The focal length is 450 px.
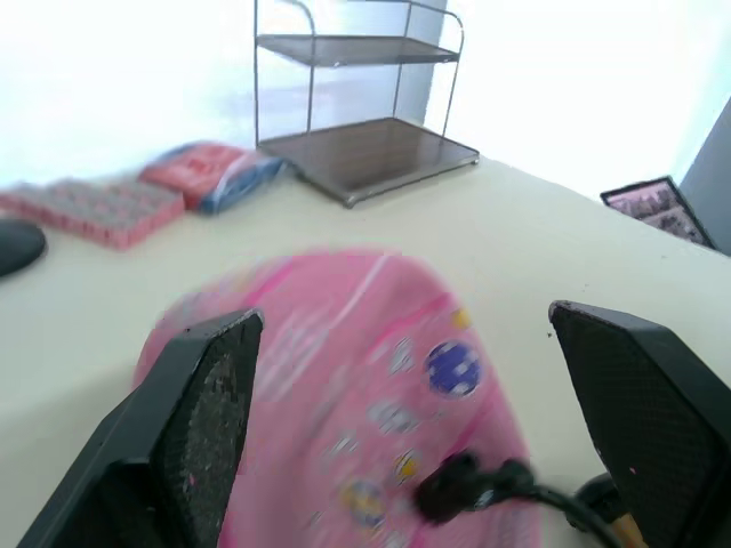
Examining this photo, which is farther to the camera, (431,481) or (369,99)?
(369,99)

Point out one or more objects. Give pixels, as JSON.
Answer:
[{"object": "ball", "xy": [344, 378]}]

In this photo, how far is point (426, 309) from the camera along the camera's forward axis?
0.711ft

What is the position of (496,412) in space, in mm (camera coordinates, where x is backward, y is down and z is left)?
(-210, 65, -59)

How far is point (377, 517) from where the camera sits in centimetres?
18.1

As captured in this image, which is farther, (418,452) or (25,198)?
(25,198)

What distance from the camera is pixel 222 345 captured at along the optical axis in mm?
79

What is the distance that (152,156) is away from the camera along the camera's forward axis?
1.907 ft

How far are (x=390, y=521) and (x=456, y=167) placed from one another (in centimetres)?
62.1

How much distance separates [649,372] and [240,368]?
72 millimetres

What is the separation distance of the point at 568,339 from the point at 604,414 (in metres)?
0.019

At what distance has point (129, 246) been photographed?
43.5 cm

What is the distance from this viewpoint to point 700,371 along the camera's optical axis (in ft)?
0.218

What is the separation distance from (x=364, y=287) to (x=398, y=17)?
29.39 inches

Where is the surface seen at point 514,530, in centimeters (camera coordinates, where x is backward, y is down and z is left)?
(-18.8, 10.8, -6.1)

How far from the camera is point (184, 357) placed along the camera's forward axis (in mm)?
71

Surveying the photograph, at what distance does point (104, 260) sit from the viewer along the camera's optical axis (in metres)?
0.413

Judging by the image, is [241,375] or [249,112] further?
[249,112]
